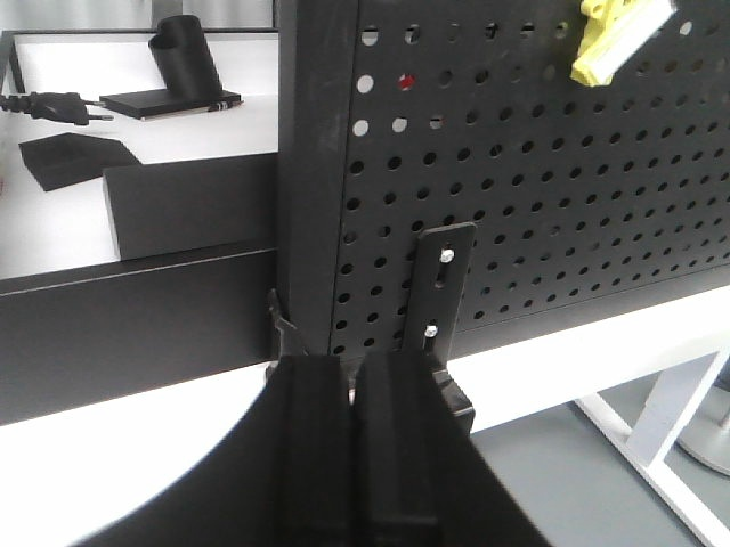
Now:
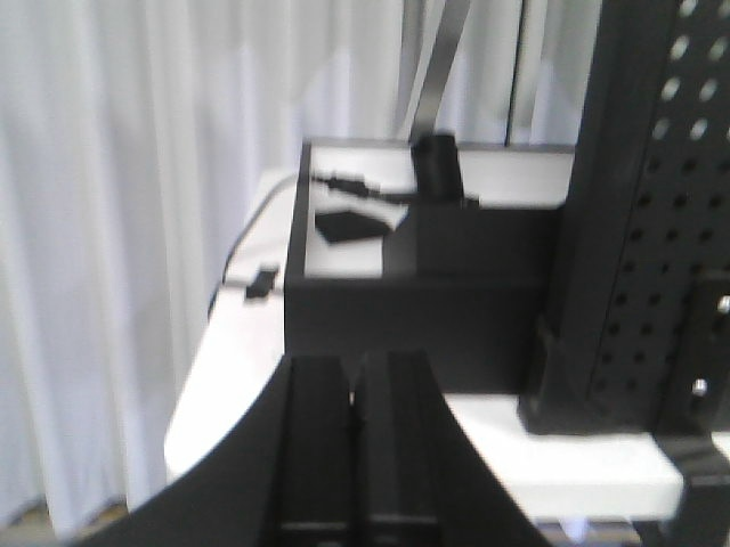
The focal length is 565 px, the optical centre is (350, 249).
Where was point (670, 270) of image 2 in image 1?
[392, 232]
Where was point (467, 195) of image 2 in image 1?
[226, 94]
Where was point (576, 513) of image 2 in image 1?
hidden
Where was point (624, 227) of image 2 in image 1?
[339, 196]
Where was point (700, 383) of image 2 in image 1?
[431, 326]
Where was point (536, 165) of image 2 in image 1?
hidden
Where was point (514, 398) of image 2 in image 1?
[264, 367]
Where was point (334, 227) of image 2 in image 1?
[47, 166]
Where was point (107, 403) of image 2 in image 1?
out of view
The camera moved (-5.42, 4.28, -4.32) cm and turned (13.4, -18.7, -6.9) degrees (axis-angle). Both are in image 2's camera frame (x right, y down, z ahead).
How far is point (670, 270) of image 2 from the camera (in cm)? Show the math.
In image 1: (392, 232)
Lens distortion: small
Corrected for the turn = (392, 232) rotated by (-13.4, 18.7, 6.9) degrees = (586, 389)
Shift in y = 389 - 270 = 119 px
Pixels from centre = 389 - 249 = 140 px
Depth = (focal length * move down - pixels from centre * move ahead) / shift = (565 * 4.28 - 140 * (-4.32)) / 119 = (2418.2 - (-604.8)) / 119 = 3023 / 119 = 25.4 cm
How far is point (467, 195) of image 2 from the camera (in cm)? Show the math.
In image 1: (226, 94)
Lens distortion: small
Corrected for the turn = (226, 94) rotated by (-13.4, 18.7, 6.9) degrees = (425, 230)
Shift in x = 425 - 467 = -42 px
Pixels from centre = 425 - 350 = 75 px
Depth = (focal length * move right - pixels from centre * move ahead) / shift = (565 * (-5.42) - 75 * (-4.32)) / (-42) = (-3062.3 - (-324)) / (-42) = -2738.3 / (-42) = 65.2 cm
